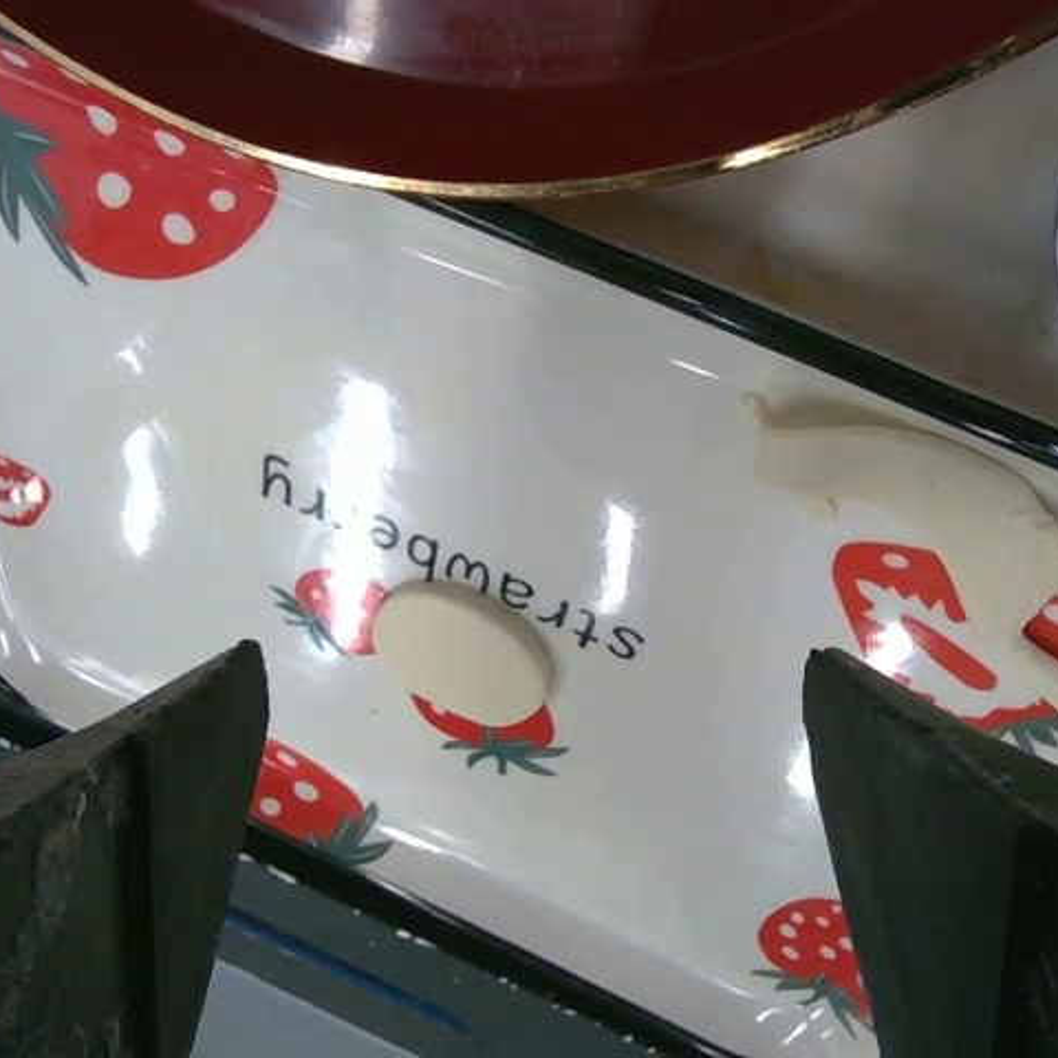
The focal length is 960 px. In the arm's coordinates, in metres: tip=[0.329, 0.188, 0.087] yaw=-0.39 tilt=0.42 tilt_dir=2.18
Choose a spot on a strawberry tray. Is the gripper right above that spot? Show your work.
Strawberry tray: at (252, 391)
Where the gripper would land: (653, 452)
Error right in the image: about -0.101 m
Error up in the image: about -0.006 m (measured parallel to the ground, though from here the point appears above the landing spot)
Image right, in the arm's axes = (cos(yaw), sin(yaw)) = (cos(-0.39), sin(-0.39)) = (0.925, -0.380)
Image up, in the arm's axes = (-sin(yaw), cos(yaw)) = (0.380, 0.925)
Move = error right * image right + error up * image up = -0.101 * (0.925, -0.380) + (-0.006) * (0.380, 0.925) = (-0.096, 0.033) m
Goal = tip + move = (0.329, 0.188) + (-0.096, 0.033) = (0.233, 0.221) m
Distance to move = sqrt((-0.096)^2 + 0.033^2) = 0.102 m
Lined up (within 0.02 m)? 0.102 >= 0.02, so no
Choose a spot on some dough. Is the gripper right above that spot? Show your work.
Dough: at (466, 655)
Where the gripper would land: (653, 452)
Error right in the image: about -0.048 m
Error up in the image: about -0.076 m
Image right, in the arm's axes = (cos(yaw), sin(yaw)) = (cos(-0.39), sin(-0.39)) = (0.925, -0.380)
Image up, in the arm's axes = (-sin(yaw), cos(yaw)) = (0.380, 0.925)
Move = error right * image right + error up * image up = -0.048 * (0.925, -0.380) + (-0.076) * (0.380, 0.925) = (-0.073, -0.052) m
Goal = tip + move = (0.329, 0.188) + (-0.073, -0.052) = (0.256, 0.136) m
Distance to move = sqrt((-0.073)^2 + (-0.052)^2) = 0.090 m
Lined up (within 0.02 m)? 0.090 >= 0.02, so no
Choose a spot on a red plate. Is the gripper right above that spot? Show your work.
Red plate: at (446, 98)
Where the gripper would land: (653, 452)
Error right in the image: about -0.040 m
Error up in the image: about 0.068 m
Image right, in the arm's axes = (cos(yaw), sin(yaw)) = (cos(-0.39), sin(-0.39)) = (0.925, -0.380)
Image up, in the arm's axes = (-sin(yaw), cos(yaw)) = (0.380, 0.925)
Move = error right * image right + error up * image up = -0.040 * (0.925, -0.380) + 0.068 * (0.380, 0.925) = (-0.011, 0.078) m
Goal = tip + move = (0.329, 0.188) + (-0.011, 0.078) = (0.318, 0.266) m
Distance to move = sqrt((-0.011)^2 + 0.078^2) = 0.079 m
Lined up (within 0.02 m)? 0.079 >= 0.02, so no
